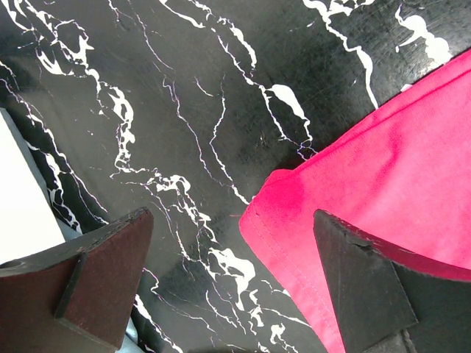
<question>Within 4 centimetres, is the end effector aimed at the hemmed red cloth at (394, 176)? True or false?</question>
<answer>False</answer>
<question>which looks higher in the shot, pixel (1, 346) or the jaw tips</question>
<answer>The jaw tips</answer>
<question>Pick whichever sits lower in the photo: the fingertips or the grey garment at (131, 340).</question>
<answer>The grey garment at (131, 340)</answer>
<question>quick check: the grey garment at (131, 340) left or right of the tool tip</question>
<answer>left</answer>
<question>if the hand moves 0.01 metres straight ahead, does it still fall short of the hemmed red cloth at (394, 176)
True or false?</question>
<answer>True</answer>
